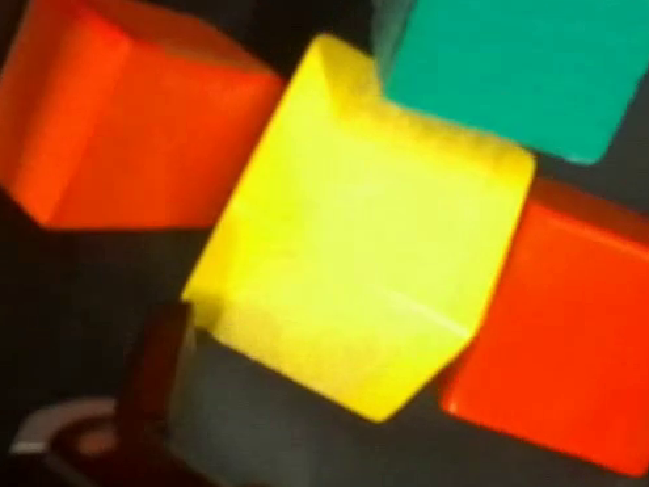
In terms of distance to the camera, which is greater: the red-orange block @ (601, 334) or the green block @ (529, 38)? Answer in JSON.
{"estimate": "red-orange block"}
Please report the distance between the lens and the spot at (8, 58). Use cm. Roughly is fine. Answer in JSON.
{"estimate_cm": 14}
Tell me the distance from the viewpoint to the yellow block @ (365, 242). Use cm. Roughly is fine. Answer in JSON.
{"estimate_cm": 15}
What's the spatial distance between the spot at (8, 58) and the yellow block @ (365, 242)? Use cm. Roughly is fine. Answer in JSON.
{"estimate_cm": 6}
